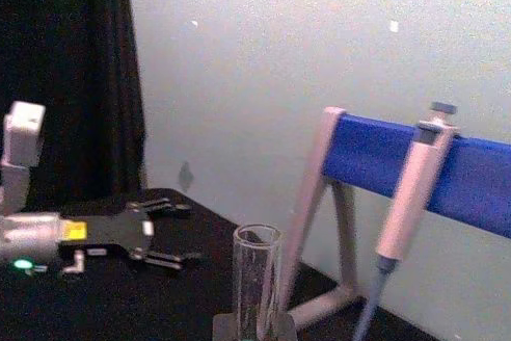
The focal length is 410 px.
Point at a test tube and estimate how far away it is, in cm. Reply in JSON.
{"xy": [256, 258], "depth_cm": 12.9}
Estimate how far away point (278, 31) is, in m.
0.626
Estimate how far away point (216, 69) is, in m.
0.770
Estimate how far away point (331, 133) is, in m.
0.436
